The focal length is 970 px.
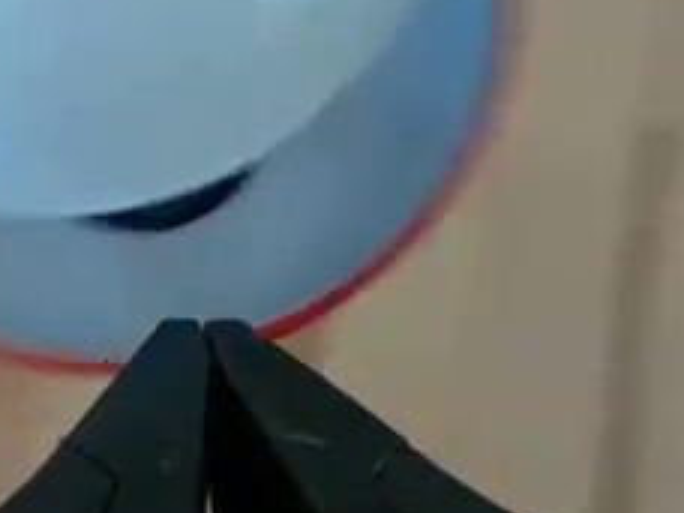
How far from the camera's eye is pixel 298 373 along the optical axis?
9.2 cm

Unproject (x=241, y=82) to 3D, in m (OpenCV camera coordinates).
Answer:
(-0.012, -0.020, 0.111)

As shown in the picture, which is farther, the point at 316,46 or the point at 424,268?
the point at 424,268

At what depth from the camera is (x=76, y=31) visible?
0.352 feet

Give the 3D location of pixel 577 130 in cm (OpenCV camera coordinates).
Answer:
(7.5, -4.2, 34.5)

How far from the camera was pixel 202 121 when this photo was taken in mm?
111

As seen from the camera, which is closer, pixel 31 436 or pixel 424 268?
pixel 31 436

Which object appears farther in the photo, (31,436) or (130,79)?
(31,436)

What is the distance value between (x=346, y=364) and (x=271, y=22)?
7.59 inches

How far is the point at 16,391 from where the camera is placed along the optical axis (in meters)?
0.252

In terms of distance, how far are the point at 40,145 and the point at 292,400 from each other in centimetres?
4.5

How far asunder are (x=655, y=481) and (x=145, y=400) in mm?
282

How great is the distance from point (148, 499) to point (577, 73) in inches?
12.13

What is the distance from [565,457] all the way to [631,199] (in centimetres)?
8.9

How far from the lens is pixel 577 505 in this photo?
321mm

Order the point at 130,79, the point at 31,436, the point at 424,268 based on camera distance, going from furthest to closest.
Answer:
1. the point at 424,268
2. the point at 31,436
3. the point at 130,79

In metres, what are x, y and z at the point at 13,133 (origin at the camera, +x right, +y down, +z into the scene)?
(-0.038, -0.014, 0.107)

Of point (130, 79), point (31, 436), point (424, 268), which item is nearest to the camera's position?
point (130, 79)

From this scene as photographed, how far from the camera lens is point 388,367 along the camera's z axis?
301 millimetres

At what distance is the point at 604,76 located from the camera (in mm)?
354

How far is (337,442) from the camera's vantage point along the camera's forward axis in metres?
0.077

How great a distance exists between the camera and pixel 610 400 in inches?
13.10

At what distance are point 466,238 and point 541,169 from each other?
3.8 cm
